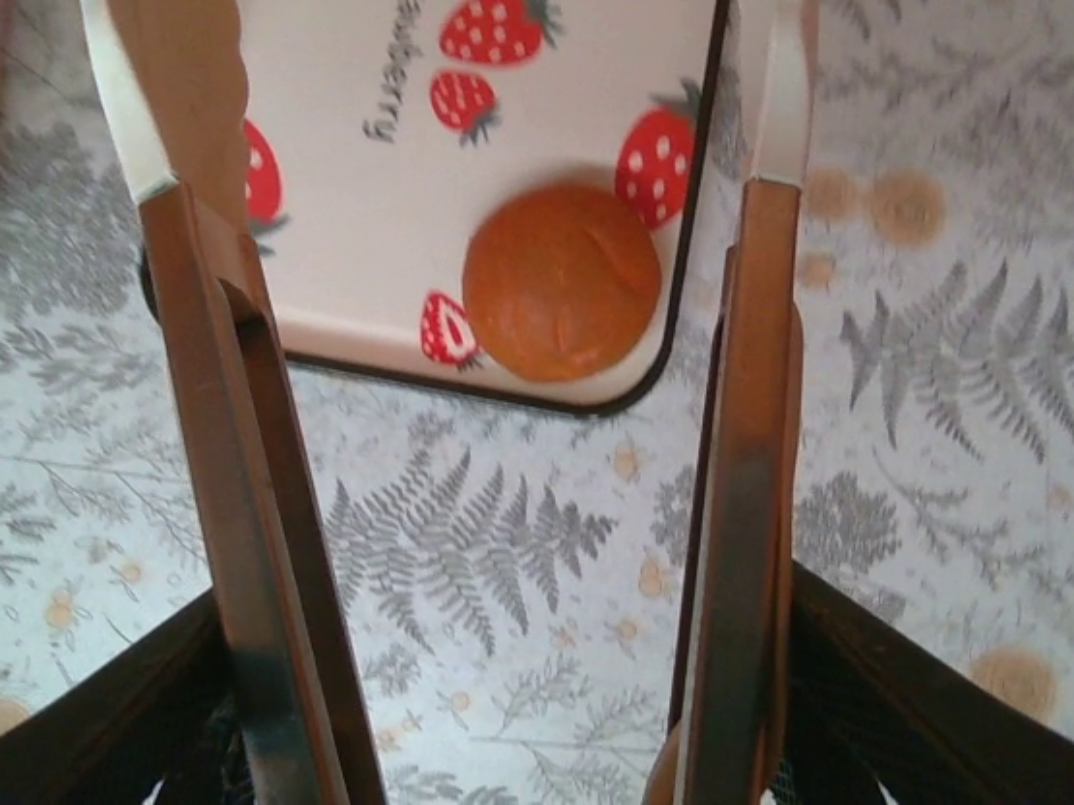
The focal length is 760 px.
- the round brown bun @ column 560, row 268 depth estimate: 332mm
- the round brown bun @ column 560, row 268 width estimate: 90mm
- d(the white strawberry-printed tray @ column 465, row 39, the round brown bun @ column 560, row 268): 148mm
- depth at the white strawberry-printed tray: 394mm
